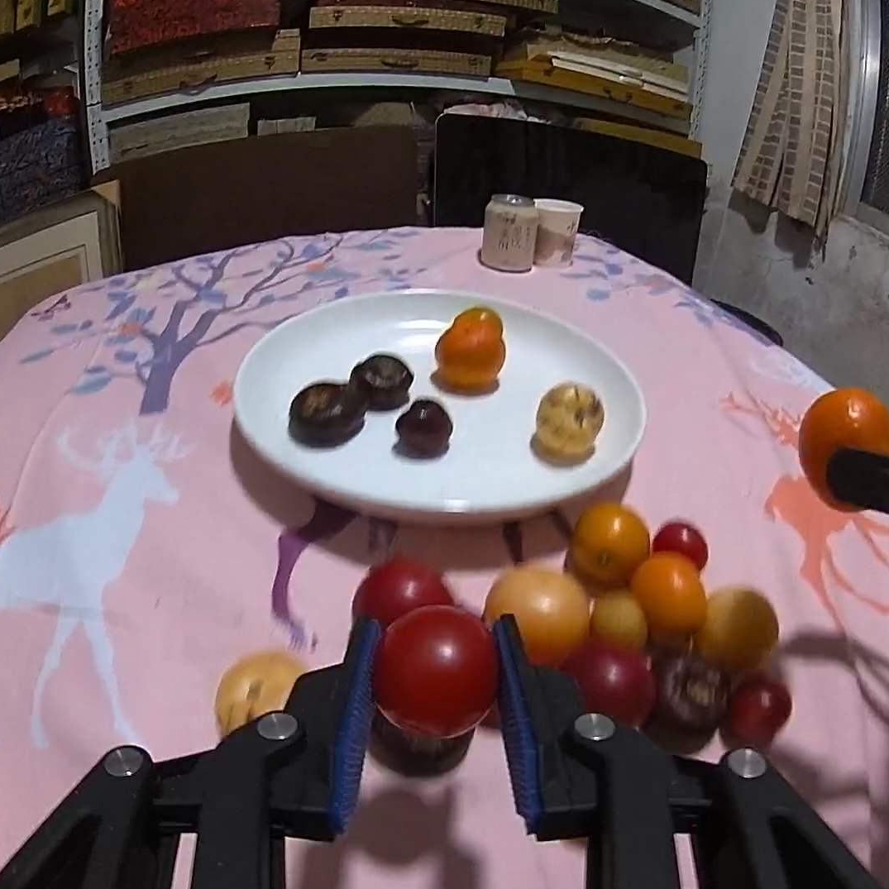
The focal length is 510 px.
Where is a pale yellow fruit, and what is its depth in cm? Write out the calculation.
Position in the image: (568, 421)
Opposite edges: (558, 466), (578, 384)
Size in pixels = √((578 − 558)² + (466 − 384)²) = 84 px
Physical size ≈ 4.9 cm
Depth = focal length × physical size ÷ size in pixels = 510 × 4.9 ÷ 84 = 29.8 cm
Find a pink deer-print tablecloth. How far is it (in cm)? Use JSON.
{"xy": [69, 623], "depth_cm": 19.2}
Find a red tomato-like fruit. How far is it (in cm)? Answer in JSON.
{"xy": [436, 676], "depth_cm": 10.1}
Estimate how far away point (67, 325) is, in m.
0.44
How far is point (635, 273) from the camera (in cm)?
59.3
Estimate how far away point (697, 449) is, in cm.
31.8
